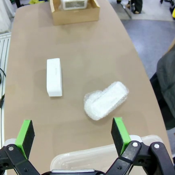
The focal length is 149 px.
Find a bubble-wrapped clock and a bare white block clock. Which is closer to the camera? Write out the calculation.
Bubble-wrapped clock: at (106, 100), depth ≈ 44.3 cm
Bare white block clock: at (54, 77), depth ≈ 50.2 cm
Compare the depths: 44.3 < 50.2
Answer: bubble-wrapped clock
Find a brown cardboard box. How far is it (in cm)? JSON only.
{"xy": [74, 15], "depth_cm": 69.5}
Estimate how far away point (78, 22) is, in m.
0.737
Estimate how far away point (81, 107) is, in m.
0.523
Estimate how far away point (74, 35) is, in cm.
69.2
